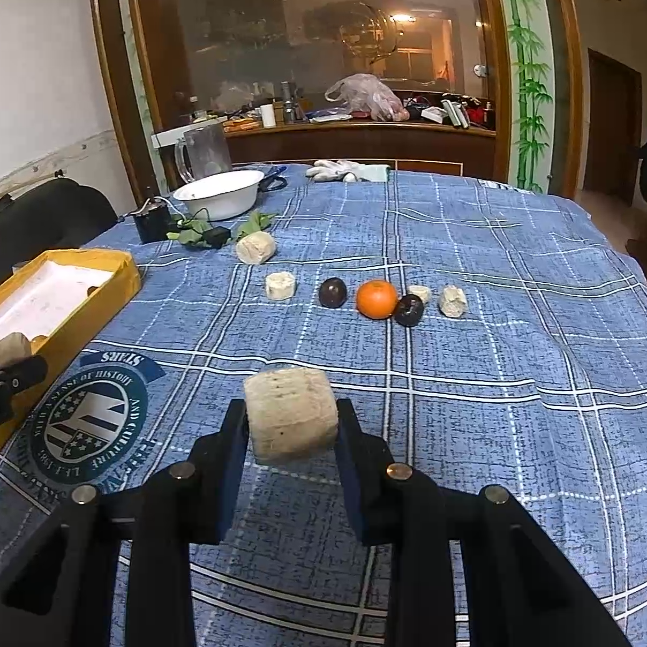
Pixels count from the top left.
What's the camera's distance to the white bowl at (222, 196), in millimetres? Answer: Maybe 450 millimetres.
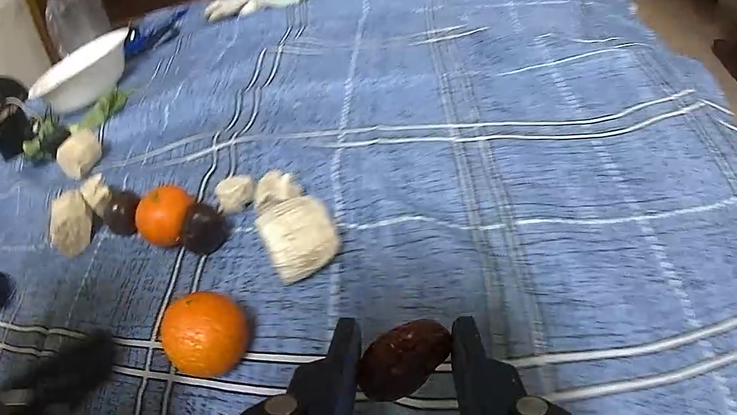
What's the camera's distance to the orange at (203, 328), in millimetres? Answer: Maybe 135 millimetres.
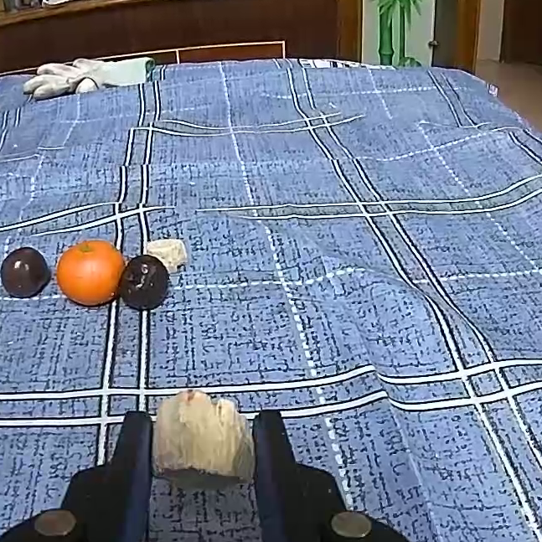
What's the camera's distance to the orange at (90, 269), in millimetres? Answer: Maybe 250 millimetres.
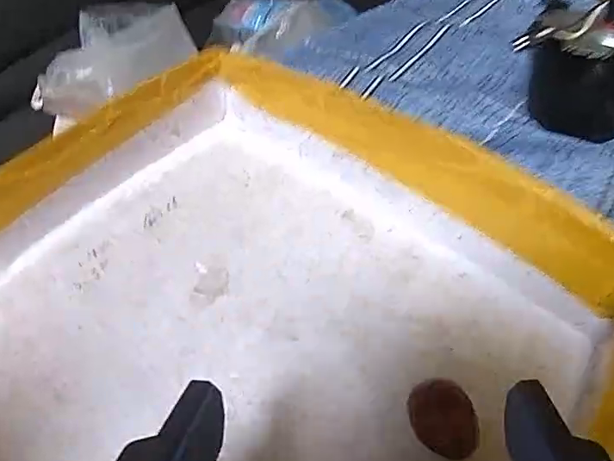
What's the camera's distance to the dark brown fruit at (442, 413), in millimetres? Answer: Maybe 154 millimetres.
